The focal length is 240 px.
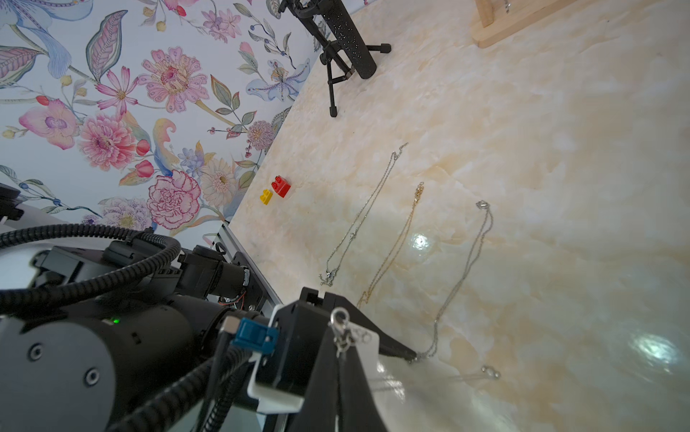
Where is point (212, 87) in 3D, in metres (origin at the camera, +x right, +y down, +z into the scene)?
(-0.352, -0.315, 0.683)

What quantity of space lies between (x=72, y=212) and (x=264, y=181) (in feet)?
1.478

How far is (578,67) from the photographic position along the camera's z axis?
240 millimetres

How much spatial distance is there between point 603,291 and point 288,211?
46.8 centimetres

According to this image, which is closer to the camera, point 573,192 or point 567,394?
point 567,394

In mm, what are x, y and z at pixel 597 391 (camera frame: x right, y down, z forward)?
(172, 113, 159)

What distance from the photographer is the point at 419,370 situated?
0.234 meters

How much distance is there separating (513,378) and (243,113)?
31.69 inches

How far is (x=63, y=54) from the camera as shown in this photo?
51.2 centimetres

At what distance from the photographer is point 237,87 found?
719 millimetres

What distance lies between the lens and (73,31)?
51.2 centimetres

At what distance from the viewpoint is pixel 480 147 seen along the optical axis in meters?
0.280

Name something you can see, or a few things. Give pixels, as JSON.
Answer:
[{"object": "necklace", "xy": [339, 322]}]

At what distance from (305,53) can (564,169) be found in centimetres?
80.3

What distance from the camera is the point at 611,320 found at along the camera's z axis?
0.166 m

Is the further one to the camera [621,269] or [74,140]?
[74,140]

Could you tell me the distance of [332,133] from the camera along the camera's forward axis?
0.526 m

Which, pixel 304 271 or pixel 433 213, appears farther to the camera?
pixel 304 271
